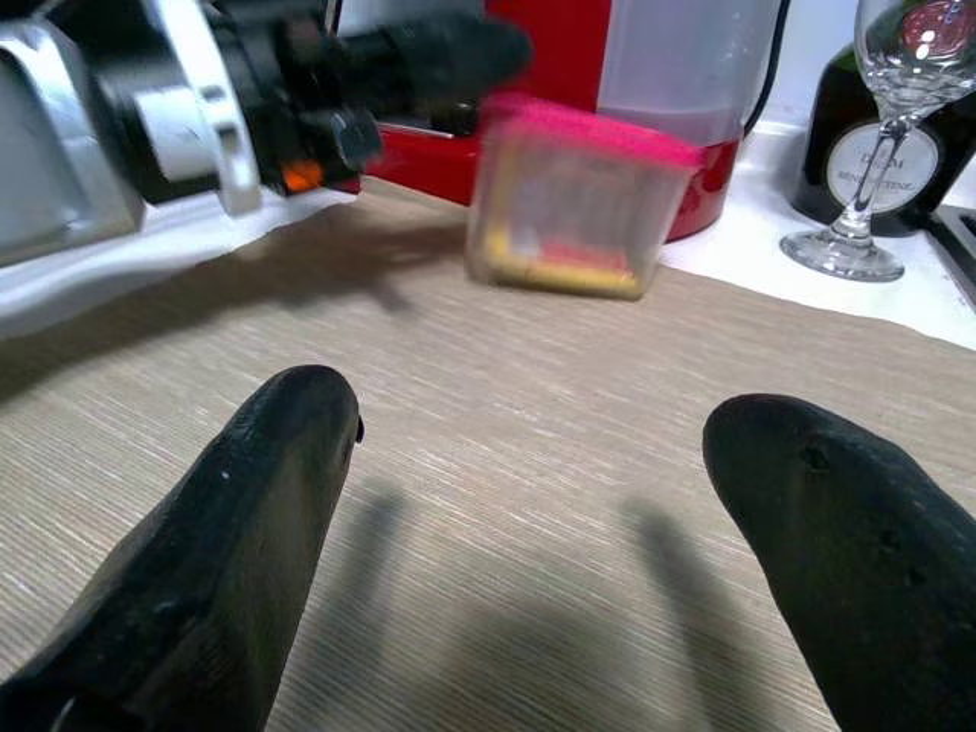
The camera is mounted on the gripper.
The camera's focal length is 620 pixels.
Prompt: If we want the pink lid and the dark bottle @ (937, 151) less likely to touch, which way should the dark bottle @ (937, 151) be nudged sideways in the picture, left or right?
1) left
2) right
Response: 2) right

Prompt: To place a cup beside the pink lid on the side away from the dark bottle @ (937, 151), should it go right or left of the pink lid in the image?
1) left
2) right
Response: 1) left

